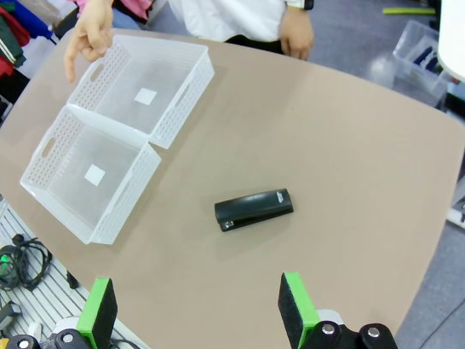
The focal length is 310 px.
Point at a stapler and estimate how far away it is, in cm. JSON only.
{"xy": [253, 209], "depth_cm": 45.0}
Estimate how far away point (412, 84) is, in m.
1.295
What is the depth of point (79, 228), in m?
0.561
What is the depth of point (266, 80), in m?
0.558
